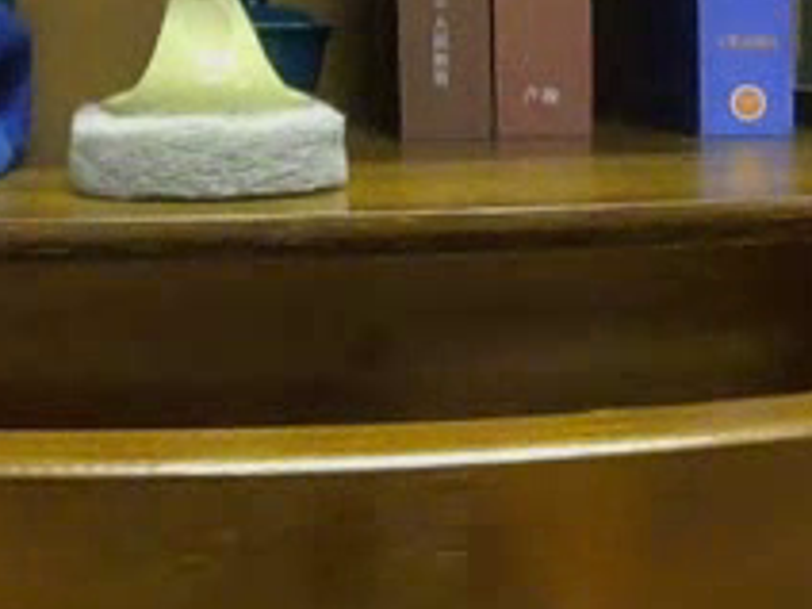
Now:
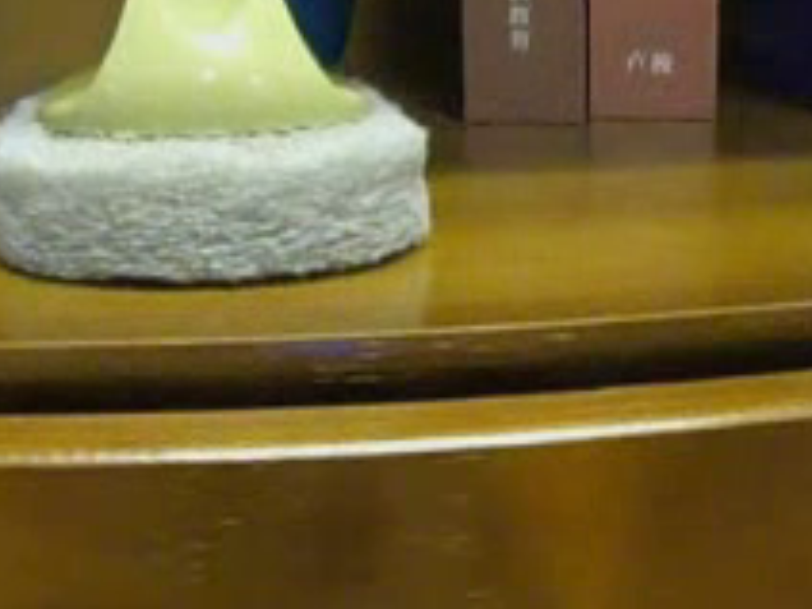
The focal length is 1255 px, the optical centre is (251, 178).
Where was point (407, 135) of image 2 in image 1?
[332, 118]
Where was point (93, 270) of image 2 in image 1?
[139, 191]
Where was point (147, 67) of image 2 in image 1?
[171, 77]
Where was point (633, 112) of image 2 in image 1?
[528, 132]
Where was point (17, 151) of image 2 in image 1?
[91, 124]
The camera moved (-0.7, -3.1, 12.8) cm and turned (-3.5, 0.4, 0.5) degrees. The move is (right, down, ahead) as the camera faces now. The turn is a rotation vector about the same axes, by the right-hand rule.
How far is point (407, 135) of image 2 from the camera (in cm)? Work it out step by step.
Match in image 1: (332, 118)
Lens distortion: too large to triangulate
Estimated depth ≈ 20.7 cm
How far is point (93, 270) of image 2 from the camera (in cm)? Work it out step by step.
Match in image 1: (139, 191)
Lens distortion: too large to triangulate
Estimated depth ≈ 19.1 cm
